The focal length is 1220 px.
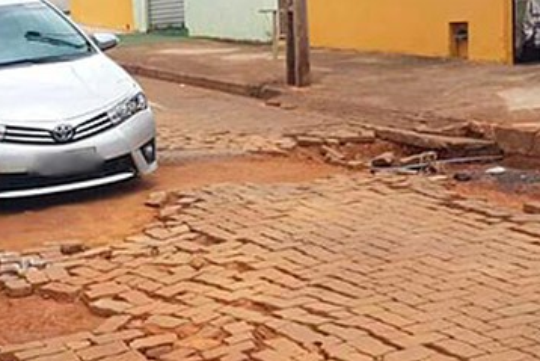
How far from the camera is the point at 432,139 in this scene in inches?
412

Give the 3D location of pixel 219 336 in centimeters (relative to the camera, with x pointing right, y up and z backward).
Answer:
(-24, -73, -571)

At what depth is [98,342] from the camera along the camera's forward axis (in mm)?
5755

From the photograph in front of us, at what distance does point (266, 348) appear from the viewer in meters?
5.49

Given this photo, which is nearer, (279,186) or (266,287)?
(266,287)

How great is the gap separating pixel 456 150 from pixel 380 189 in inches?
63.2

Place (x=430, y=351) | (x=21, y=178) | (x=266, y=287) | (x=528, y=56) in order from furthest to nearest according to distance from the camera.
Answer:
(x=528, y=56), (x=21, y=178), (x=266, y=287), (x=430, y=351)

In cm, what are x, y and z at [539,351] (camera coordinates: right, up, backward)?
(116, -73, -526)

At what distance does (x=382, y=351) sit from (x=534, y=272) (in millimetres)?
1518

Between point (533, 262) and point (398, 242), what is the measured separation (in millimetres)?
879

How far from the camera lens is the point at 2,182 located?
859cm

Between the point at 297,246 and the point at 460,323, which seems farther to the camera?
the point at 297,246

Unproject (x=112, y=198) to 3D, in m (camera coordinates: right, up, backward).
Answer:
(-1.16, -0.13, -9.00)

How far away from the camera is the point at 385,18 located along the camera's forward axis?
1813cm

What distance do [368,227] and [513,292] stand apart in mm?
1693

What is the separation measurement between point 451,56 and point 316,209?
350 inches

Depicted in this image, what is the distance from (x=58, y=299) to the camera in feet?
21.5

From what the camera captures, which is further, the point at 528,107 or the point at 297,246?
the point at 528,107

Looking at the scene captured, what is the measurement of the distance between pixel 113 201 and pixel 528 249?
128 inches

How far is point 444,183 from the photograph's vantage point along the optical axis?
9.17 metres

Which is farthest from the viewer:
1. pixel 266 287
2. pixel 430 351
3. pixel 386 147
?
pixel 386 147

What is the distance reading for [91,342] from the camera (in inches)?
227

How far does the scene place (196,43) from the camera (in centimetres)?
2316
